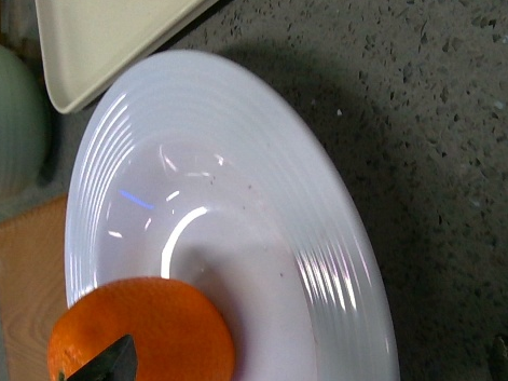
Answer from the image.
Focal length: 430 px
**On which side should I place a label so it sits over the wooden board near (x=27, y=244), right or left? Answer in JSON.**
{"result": "left"}

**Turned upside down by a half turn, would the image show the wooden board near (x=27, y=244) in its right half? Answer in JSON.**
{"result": "yes"}

